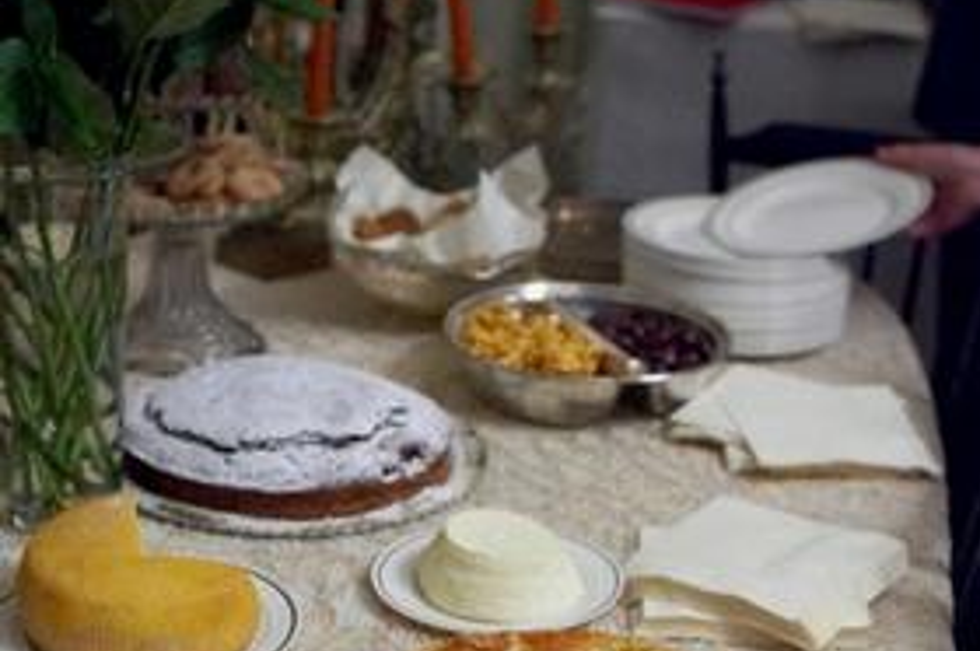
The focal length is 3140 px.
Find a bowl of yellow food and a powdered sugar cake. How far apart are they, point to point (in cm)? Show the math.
Bowl of yellow food: at (579, 351), depth ~ 252.7 cm
Powdered sugar cake: at (285, 439), depth ~ 227.3 cm
Offset across the image ~ 23.2 cm
Depth offset = 252.7 - 227.3 = 25.4 cm
Distance = sqrt(offset across the image**2 + depth offset**2) = sqrt(23.2**2 + 25.4**2) = 34.4 cm
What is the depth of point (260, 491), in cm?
225.5
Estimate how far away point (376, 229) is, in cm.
273.5
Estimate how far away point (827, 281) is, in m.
2.71
